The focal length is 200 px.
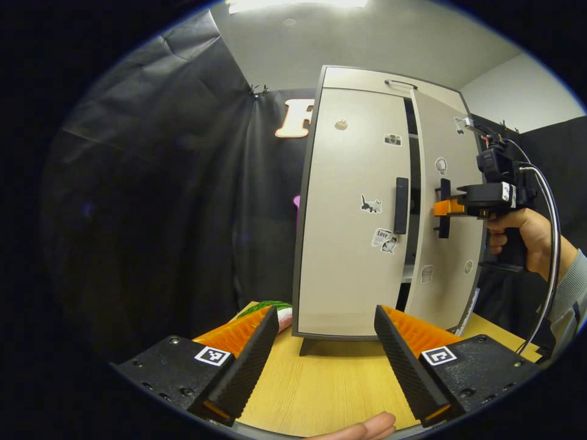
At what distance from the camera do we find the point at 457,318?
1.013 ft

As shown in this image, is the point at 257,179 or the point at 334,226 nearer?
the point at 334,226

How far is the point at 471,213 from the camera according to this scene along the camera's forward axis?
200 millimetres

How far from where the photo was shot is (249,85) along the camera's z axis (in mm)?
809

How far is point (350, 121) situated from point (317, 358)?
79.0cm

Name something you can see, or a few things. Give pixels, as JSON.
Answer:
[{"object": "wooden table", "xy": [327, 391]}]

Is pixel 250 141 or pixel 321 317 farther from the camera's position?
pixel 250 141

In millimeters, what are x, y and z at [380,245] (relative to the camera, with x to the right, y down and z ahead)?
(199, 67, 417)

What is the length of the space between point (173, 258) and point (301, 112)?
0.926m

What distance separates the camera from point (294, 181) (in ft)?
2.918

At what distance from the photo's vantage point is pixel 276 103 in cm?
92.2

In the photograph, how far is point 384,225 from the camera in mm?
415

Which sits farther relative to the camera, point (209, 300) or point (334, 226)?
point (209, 300)

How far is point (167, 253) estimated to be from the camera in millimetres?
522

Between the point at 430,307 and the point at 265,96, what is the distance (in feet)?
4.315

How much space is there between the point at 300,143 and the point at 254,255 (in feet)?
2.128

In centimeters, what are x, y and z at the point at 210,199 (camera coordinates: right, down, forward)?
(-34.0, -9.3, 74.3)

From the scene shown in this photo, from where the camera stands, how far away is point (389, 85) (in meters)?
0.417
